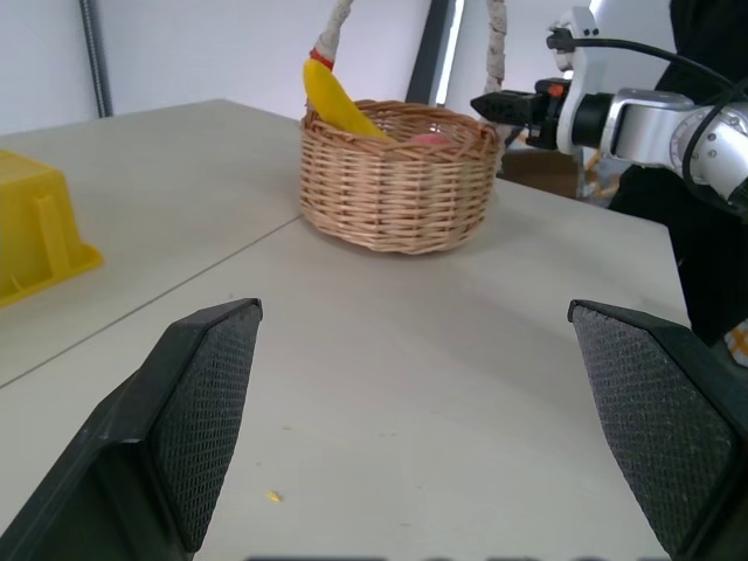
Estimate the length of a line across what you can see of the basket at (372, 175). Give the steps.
Physical span: about 17.8 cm
Endpoints: (300, 173), (494, 181)
Apparent span = sqrt((494 - 300)^2 + (181 - 173)^2) = 194 px
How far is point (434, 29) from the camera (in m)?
1.06
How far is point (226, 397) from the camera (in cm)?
8.2
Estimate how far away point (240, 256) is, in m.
0.39
